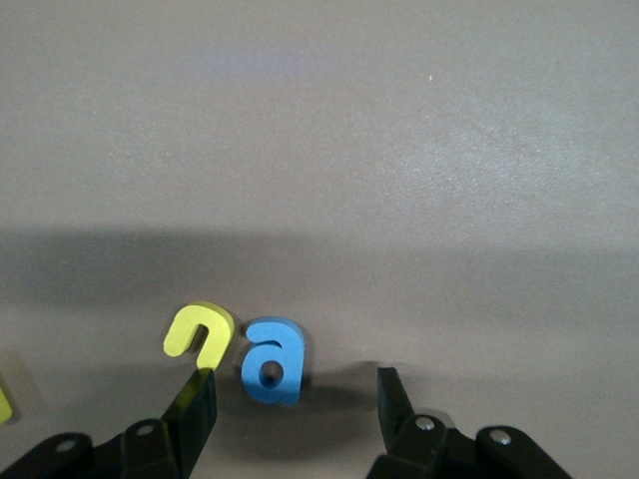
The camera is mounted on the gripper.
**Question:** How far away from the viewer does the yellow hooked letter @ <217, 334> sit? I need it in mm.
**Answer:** 150 mm from the camera.

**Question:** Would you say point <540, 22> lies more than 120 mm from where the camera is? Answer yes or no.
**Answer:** Yes

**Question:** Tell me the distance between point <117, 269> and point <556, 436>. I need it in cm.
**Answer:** It comes to 19.6 cm.

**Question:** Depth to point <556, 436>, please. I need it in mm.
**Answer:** Point <556, 436> sits about 161 mm away.

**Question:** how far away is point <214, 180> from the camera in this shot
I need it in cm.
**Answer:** Looks like 15.5 cm.

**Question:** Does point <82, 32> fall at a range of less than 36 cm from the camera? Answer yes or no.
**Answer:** Yes

